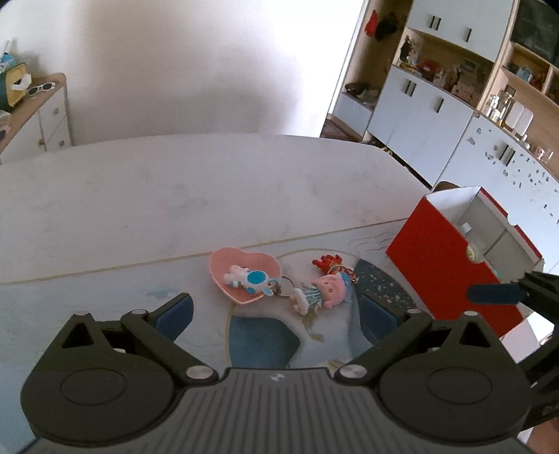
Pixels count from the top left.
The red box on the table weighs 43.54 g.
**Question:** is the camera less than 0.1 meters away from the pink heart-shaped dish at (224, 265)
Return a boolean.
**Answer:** False

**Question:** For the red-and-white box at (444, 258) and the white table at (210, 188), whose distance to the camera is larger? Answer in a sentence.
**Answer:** Of the red-and-white box at (444, 258) and the white table at (210, 188), the one with the larger depth is the white table.

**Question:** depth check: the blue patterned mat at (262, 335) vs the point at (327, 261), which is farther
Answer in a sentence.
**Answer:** In terms of distance to the camera, between the blue patterned mat at (262, 335) and the point at (327, 261) the larger belongs to the point at (327, 261).

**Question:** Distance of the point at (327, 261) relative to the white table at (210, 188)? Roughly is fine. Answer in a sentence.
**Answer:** The point at (327, 261) lies at a distance from the white table at (210, 188) of about 0.20 meters.

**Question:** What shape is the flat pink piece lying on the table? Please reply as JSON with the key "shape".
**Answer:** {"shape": "heart"}

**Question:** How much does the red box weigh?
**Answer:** The red box weighs 43.54 g.

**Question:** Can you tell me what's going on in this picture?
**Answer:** A black gripper reaches over a white table where a few small pink, teal and red trinkets lie near an open red box, with white cabinets and shelves in the background.

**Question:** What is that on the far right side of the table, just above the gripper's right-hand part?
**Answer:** An open red box

